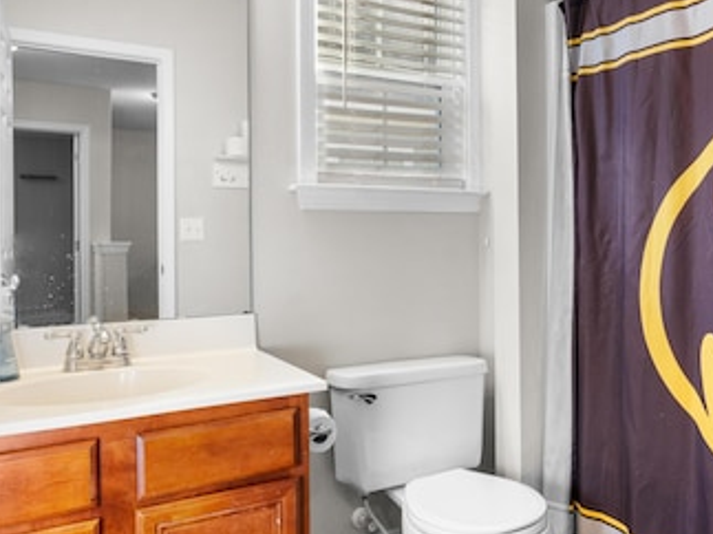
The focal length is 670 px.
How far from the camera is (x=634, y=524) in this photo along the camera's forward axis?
1.90m

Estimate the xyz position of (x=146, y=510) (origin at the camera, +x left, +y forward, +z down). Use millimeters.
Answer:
(428, 1482, 508)

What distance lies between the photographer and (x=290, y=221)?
6.98 feet

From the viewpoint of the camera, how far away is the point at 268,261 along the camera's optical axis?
2.11 meters

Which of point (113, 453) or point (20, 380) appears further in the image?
point (20, 380)

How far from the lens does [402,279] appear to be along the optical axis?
2287 millimetres

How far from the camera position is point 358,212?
7.26 ft

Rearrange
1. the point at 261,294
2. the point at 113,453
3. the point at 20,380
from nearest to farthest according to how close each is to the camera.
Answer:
the point at 113,453 → the point at 20,380 → the point at 261,294

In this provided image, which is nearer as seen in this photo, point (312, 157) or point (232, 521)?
point (232, 521)

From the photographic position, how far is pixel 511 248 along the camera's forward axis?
217 centimetres

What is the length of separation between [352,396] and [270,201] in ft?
2.11

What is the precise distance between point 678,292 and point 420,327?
34.5 inches

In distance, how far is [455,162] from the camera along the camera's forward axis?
2332 mm

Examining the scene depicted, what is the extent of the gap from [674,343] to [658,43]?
0.85m

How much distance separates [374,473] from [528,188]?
1.03 metres

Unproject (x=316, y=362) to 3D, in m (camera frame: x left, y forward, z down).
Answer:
(0.12, 2.17, 0.30)

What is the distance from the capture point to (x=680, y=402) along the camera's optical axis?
5.77 ft

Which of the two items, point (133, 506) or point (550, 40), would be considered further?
point (550, 40)

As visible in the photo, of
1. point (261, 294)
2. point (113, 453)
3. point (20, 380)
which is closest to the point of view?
point (113, 453)

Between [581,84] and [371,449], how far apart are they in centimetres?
132

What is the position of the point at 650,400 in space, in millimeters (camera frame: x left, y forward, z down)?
(-851, 1850, 386)

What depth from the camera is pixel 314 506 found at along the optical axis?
219 centimetres

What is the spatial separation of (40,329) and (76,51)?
745 millimetres
